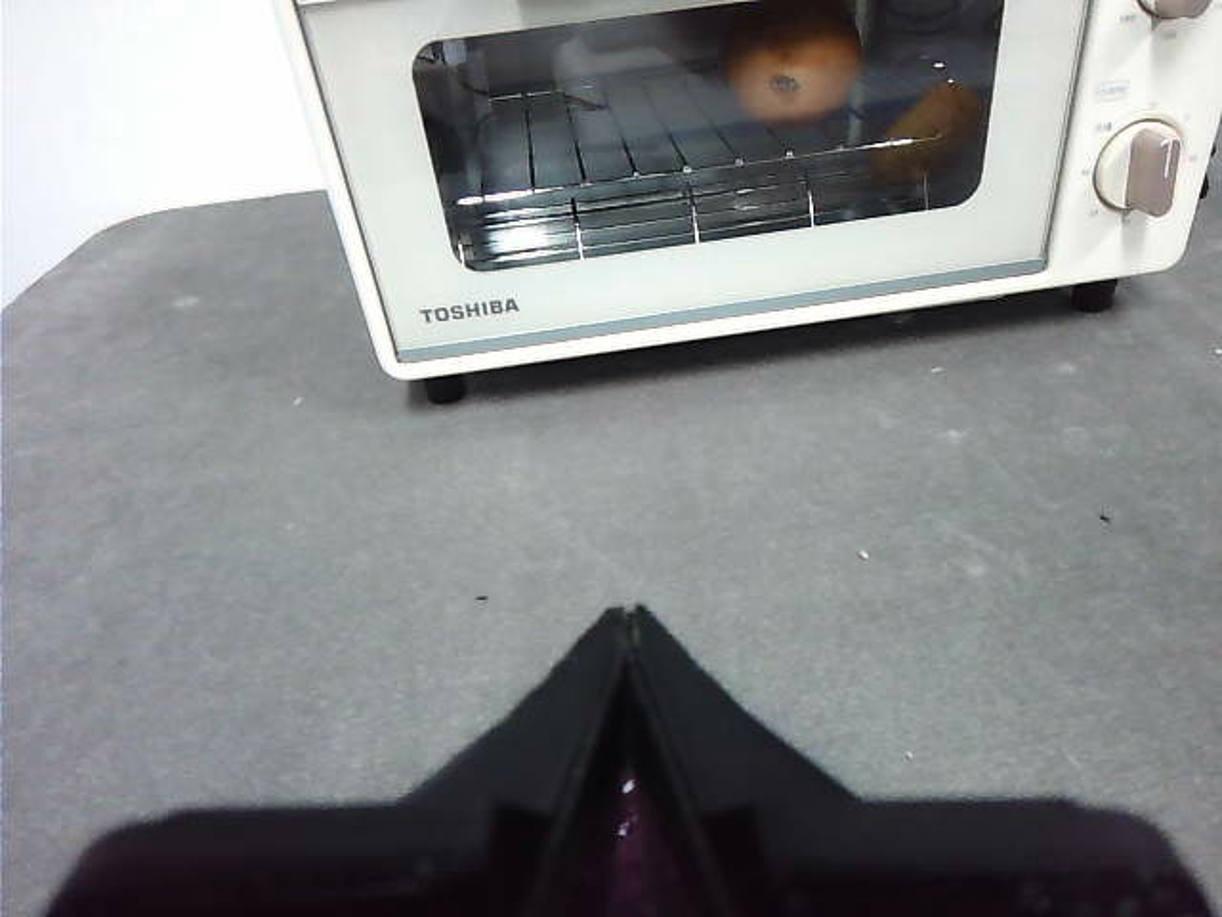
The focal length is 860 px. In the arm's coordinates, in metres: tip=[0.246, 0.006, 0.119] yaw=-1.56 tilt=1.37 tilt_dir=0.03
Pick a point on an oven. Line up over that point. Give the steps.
Oven: pixel (728, 308)
Where the gripper would land: below the picture
Gap right in the picture ~ 0.039 m
Gap up in the picture ~ 0.277 m
Picture right, in the arm's axes = (cos(yaw), sin(yaw)) = (cos(-1.56), sin(-1.56)) = (0.011, -1.000)
Picture up, in the arm's axes = (-sin(yaw), cos(yaw)) = (1.000, 0.011)
Move = gap right * picture right + gap up * picture up = 0.039 * (0.011, -1.000) + 0.277 * (1.000, 0.011) = (0.277, -0.036) m
Goal = tip + move = (0.246, 0.006) + (0.277, -0.036) = (0.523, -0.030) m
Distance to move = sqrt(0.277**2 + (-0.036)**2) = 0.279 m
Already lined up (within 0.02 m)? 0.279 >= 0.02, so no
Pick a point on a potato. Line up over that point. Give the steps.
Potato: pixel (934, 123)
Where the gripper would land: below the picture
Gap right in the picture ~ 0.124 m
Gap up in the picture ~ 0.281 m
Picture right, in the arm's axes = (cos(yaw), sin(yaw)) = (cos(-1.56), sin(-1.56)) = (0.011, -1.000)
Picture up, in the arm's axes = (-sin(yaw), cos(yaw)) = (1.000, 0.011)
Move = gap right * picture right + gap up * picture up = 0.124 * (0.011, -1.000) + 0.281 * (1.000, 0.011) = (0.282, -0.121) m
Goal = tip + move = (0.246, 0.006) + (0.282, -0.121) = (0.528, -0.115) m
Distance to move = sqrt(0.282**2 + (-0.121)**2) = 0.307 m
Already lined up (within 0.02 m)? 0.307 >= 0.02, so no
